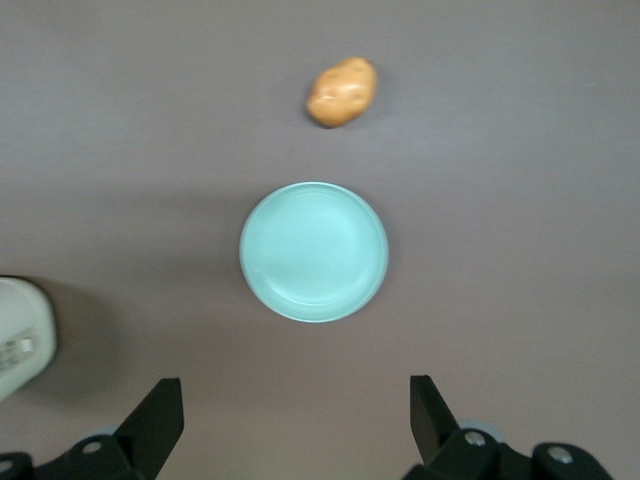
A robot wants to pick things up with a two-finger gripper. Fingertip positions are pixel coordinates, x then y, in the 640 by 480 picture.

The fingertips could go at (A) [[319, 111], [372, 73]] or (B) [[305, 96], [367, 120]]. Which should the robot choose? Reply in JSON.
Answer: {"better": "B", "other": "finger_hits_object"}

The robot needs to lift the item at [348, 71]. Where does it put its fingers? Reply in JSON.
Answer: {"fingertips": [[326, 64], [357, 126]]}

